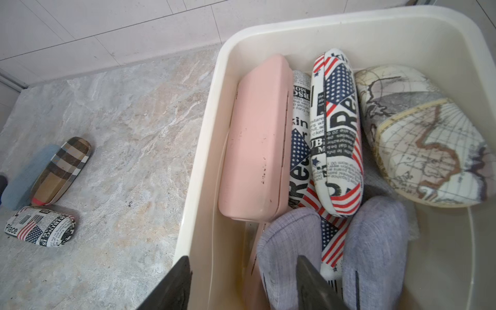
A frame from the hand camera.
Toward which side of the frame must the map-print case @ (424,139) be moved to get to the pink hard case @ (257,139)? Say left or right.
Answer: Left.
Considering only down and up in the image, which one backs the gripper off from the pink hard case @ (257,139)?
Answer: Down.
